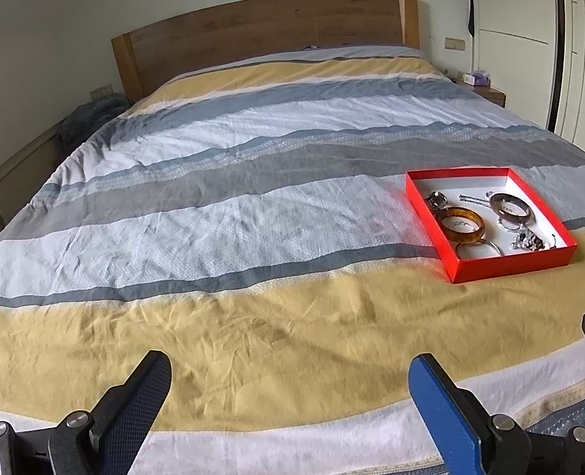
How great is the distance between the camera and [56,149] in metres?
1.503

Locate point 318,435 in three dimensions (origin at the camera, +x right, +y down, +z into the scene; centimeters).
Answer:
(2.1, 15.6, 21.5)

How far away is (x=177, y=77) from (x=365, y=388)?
5.556ft

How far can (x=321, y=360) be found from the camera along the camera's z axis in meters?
0.265

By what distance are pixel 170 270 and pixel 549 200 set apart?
63.5 centimetres

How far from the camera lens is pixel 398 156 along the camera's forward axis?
58.4cm

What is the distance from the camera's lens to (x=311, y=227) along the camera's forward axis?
16.81 inches

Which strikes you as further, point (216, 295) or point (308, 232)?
point (308, 232)

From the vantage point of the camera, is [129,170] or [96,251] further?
[129,170]

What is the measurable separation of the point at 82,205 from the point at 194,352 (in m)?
0.522

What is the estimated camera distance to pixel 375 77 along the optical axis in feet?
4.169

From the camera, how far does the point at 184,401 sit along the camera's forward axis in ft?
0.827

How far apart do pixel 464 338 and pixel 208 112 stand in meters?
1.084

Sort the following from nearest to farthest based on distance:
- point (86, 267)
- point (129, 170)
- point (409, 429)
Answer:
point (409, 429)
point (86, 267)
point (129, 170)

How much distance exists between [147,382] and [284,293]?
0.263m

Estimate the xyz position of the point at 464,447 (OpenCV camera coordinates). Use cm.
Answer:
(4.6, 5.4, 6.0)

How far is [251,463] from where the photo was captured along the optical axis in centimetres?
20.2

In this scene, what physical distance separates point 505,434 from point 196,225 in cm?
46.9

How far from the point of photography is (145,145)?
87.8 cm

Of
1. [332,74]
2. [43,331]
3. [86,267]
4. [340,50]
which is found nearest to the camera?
[43,331]

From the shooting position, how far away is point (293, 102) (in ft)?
3.289

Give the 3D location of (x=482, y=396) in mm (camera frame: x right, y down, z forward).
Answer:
(164, 132, 209)
